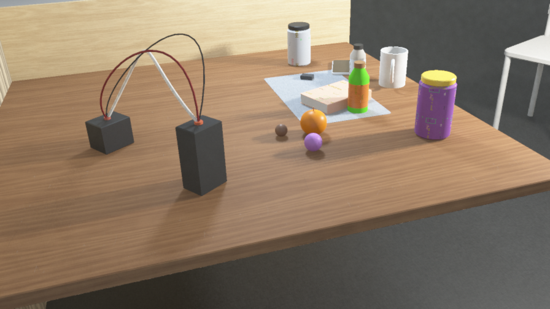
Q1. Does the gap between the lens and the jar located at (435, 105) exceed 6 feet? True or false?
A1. False

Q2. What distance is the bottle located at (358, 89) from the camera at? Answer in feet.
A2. 4.5 feet

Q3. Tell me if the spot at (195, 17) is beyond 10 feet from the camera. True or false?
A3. False

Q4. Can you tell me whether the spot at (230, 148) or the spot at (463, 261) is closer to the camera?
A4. The spot at (230, 148)

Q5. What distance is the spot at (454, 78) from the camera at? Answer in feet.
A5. 3.9 feet

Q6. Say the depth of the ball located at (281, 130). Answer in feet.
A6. 4.2 feet

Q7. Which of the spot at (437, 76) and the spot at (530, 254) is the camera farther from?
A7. The spot at (530, 254)

